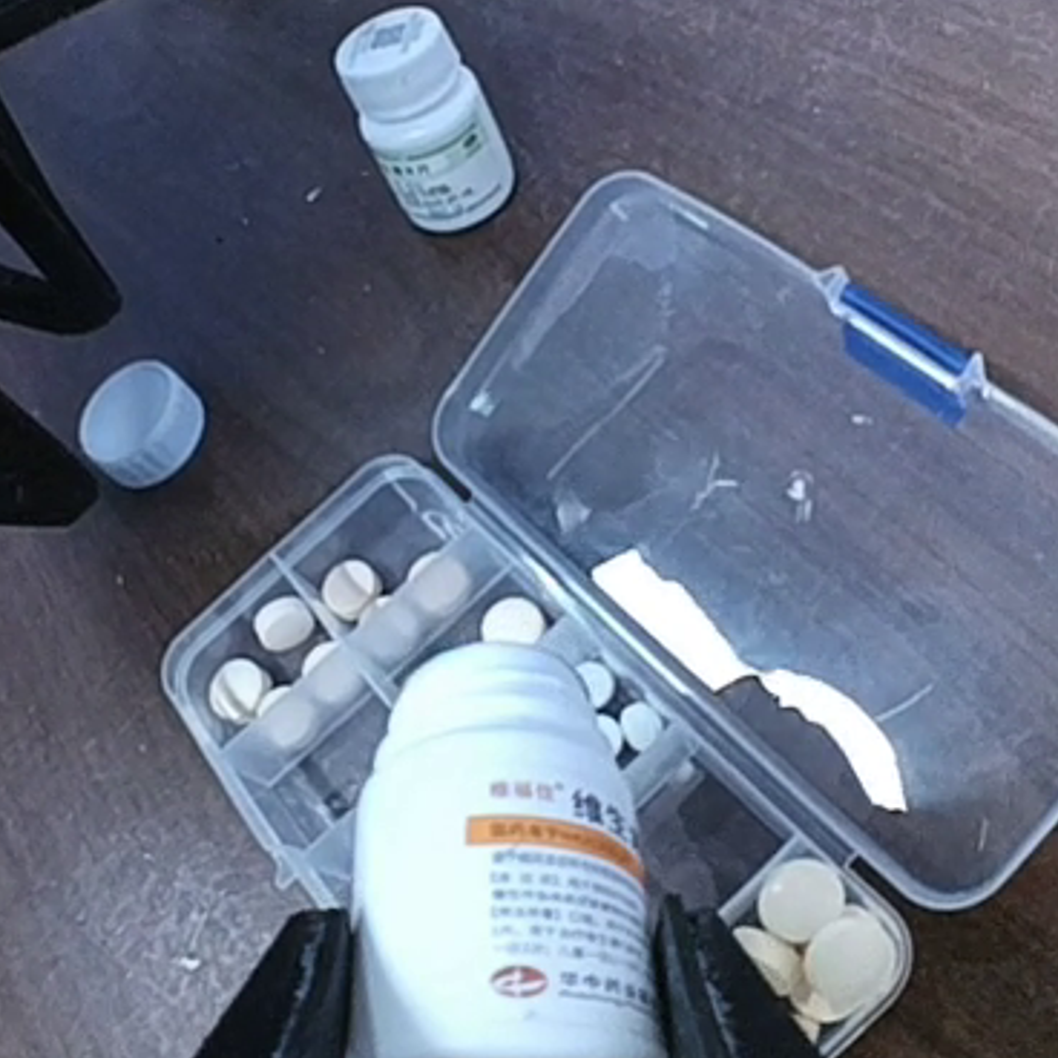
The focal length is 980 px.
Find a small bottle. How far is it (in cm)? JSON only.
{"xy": [429, 125], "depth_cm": 20.9}
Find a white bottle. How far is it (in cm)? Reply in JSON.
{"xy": [507, 987], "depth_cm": 7.5}
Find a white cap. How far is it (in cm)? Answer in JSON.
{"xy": [142, 418], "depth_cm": 21.9}
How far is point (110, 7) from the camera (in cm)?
39.7
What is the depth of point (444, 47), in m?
0.203
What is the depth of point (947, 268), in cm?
18.6
